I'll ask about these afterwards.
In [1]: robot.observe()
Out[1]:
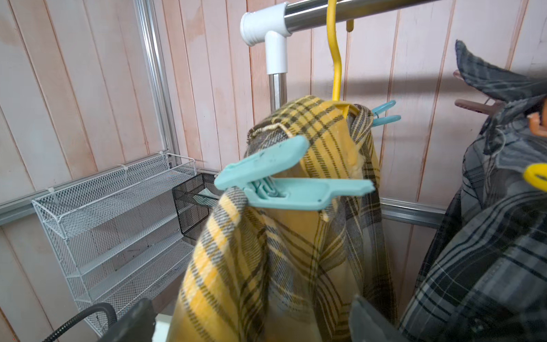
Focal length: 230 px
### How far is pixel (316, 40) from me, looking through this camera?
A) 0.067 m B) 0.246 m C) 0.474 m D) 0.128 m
C

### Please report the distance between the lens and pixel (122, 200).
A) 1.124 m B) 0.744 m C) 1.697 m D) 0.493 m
D

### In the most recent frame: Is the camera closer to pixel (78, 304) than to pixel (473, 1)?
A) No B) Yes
A

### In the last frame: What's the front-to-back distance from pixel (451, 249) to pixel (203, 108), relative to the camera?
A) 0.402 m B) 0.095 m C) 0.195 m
A

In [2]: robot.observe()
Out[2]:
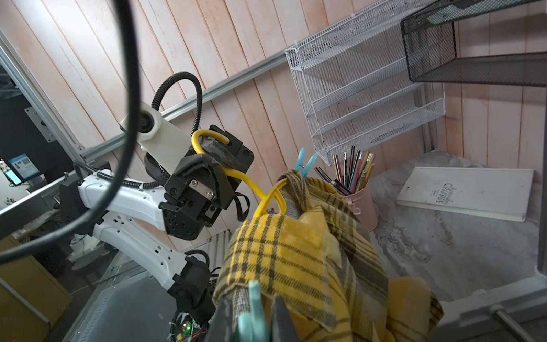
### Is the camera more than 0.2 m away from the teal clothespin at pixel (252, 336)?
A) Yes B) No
B

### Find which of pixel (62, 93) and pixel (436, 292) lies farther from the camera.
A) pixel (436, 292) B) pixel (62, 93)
B

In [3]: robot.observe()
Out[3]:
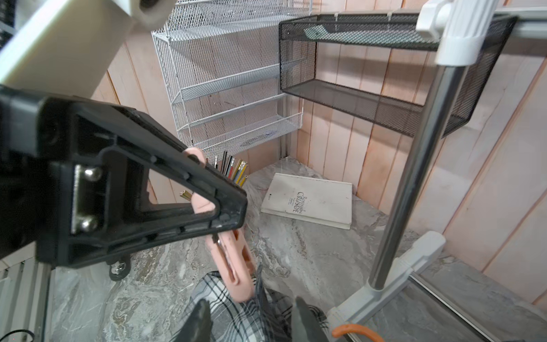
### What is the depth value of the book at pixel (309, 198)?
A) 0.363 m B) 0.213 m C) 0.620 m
C

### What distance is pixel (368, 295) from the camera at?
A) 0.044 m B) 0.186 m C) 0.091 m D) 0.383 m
D

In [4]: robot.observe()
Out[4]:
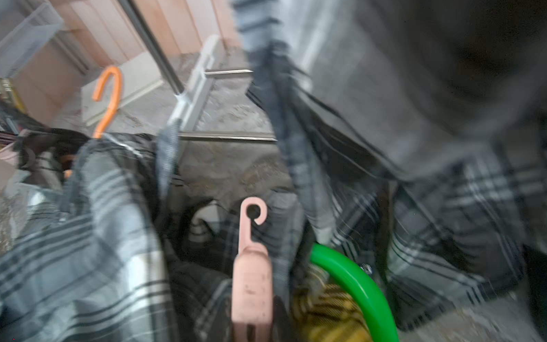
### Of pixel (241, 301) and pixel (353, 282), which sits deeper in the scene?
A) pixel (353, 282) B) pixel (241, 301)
A

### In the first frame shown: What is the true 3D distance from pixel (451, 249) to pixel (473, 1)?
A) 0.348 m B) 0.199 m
A

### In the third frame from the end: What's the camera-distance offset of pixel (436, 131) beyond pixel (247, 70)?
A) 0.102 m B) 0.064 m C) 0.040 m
A

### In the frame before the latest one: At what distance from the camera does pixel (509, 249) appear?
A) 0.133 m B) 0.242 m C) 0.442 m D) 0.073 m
C

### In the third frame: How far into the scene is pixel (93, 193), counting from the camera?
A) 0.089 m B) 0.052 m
A

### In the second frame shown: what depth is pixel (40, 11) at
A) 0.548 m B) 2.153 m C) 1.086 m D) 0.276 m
A

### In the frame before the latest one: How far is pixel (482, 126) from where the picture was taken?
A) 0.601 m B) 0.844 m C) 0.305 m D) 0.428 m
D

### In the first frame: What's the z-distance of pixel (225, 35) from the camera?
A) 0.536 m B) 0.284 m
A

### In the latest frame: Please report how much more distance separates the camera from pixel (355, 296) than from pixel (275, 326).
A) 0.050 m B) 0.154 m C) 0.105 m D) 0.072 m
C

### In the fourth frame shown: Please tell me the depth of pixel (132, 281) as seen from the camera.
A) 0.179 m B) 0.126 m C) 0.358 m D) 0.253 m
B

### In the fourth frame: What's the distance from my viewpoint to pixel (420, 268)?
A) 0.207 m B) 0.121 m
A

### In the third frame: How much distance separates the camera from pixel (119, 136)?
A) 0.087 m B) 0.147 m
A

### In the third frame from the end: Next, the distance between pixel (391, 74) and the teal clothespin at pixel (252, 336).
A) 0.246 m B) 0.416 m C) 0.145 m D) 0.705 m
D

